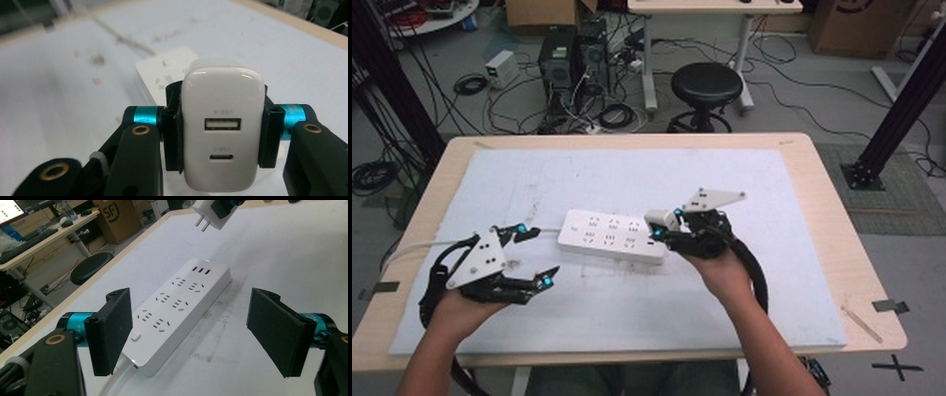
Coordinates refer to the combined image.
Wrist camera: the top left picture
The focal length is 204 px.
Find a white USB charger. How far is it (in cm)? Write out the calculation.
Position in the image: (222, 132)
Endpoints: (183, 128), (260, 128)
Size in pixels = 260 - 183 = 77 px
Real size ≈ 3.2 cm
Depth = focal length * real size / size in pixels = 204 * 3.2 / 77 = 8.5 cm
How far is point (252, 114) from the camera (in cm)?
8.3
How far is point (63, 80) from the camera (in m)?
0.323
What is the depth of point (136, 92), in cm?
29.5
